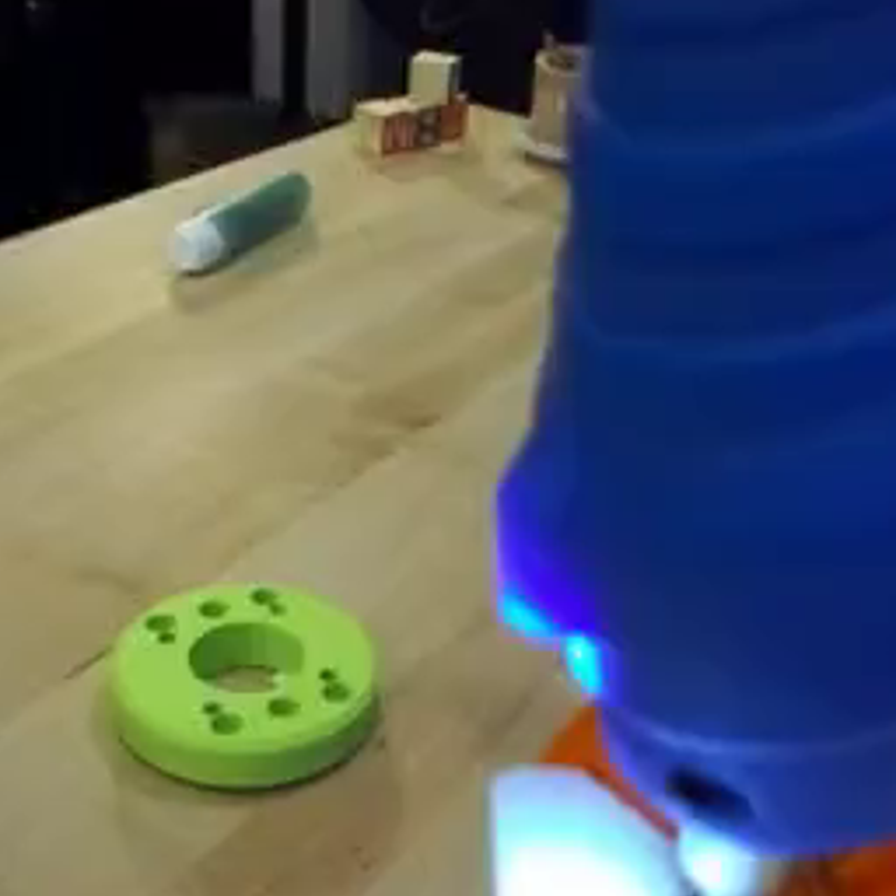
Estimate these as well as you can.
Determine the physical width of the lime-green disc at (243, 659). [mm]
Approx. 83mm
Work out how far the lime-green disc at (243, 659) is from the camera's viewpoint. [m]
Approx. 0.439m
